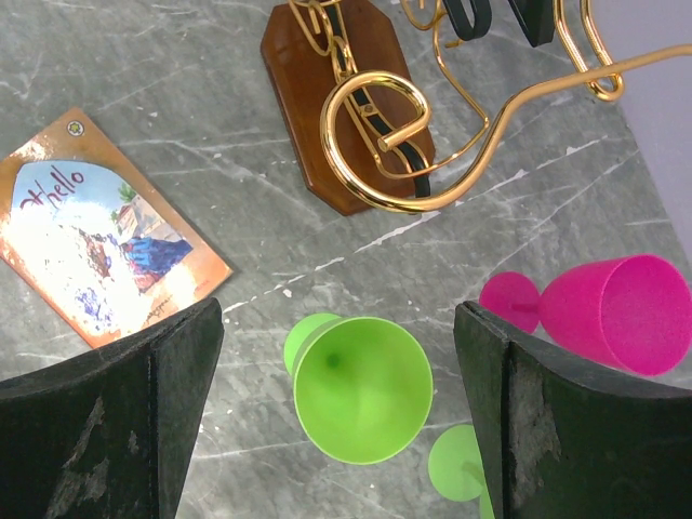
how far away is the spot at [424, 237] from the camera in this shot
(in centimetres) Around 43.6 cm
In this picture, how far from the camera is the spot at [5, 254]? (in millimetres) Around 351 mm
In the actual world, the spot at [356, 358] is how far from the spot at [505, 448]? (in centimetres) Around 24.1 cm
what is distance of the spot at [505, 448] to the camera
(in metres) Around 0.103 m
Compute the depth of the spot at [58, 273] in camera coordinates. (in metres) Around 0.357 m
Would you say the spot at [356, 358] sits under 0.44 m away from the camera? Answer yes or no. Yes
